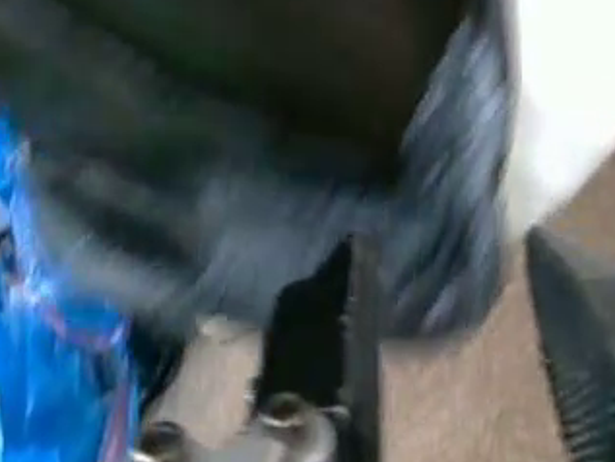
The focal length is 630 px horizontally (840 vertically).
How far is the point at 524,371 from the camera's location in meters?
0.466

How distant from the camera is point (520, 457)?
0.431 m

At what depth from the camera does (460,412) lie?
1.593 feet

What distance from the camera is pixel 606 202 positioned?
0.503 m

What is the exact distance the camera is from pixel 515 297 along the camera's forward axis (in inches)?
19.87

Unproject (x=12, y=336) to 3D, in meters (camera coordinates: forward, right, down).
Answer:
(0.786, -0.352, 0.097)

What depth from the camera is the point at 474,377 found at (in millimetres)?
494

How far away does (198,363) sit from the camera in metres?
0.777

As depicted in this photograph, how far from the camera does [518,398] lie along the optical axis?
457 mm

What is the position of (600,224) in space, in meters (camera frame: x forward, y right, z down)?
(0.495, 0.243, -0.004)

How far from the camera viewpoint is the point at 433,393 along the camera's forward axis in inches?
20.23
